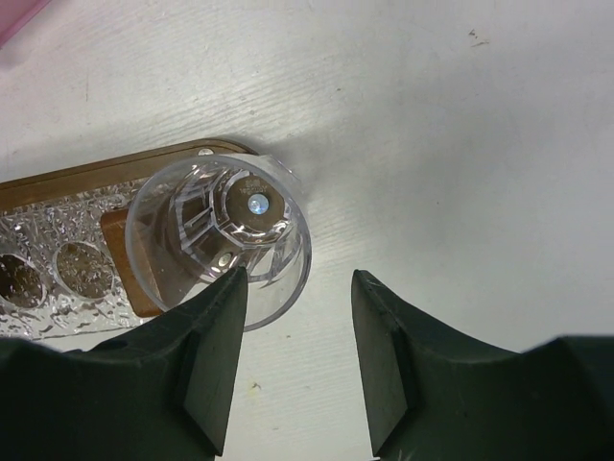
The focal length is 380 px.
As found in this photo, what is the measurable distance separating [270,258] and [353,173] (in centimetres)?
8.6

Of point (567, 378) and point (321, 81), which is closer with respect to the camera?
point (567, 378)

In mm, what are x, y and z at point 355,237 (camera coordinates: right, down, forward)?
(37, 6, 280)

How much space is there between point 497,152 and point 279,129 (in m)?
0.147

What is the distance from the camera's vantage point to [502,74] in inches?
9.28

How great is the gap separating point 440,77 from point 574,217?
134 millimetres

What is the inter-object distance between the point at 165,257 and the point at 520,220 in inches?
9.21

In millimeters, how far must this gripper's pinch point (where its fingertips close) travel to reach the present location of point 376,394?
59

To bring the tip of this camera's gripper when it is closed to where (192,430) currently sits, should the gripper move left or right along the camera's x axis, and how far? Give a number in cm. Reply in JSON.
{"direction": "left", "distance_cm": 2.0}

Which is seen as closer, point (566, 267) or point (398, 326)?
point (398, 326)

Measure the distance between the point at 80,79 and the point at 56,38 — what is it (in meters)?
0.029

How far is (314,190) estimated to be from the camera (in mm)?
272

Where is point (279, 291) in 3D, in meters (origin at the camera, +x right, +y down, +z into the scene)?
(-0.012, 0.031, 0.185)

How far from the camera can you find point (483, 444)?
0.049 m

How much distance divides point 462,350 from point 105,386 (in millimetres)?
59

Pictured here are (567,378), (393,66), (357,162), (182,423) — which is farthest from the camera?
(357,162)

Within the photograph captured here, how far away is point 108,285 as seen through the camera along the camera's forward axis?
20.3 cm

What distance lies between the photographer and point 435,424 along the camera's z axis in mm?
62

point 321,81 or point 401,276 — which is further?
point 401,276

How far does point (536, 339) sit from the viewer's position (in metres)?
0.290

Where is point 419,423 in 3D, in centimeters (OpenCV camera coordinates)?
(2.0, 3.5, 6.7)

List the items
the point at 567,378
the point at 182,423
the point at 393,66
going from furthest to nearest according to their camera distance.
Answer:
the point at 393,66 > the point at 182,423 > the point at 567,378

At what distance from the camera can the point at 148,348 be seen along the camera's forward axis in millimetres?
71

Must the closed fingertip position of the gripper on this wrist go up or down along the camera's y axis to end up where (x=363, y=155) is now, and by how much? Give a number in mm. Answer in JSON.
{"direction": "up", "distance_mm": 70}

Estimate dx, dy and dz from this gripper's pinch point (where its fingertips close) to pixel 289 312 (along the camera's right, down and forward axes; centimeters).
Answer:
(-1.0, 4.9, 15.6)

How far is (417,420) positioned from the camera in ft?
0.219

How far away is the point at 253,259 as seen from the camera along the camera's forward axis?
0.235m
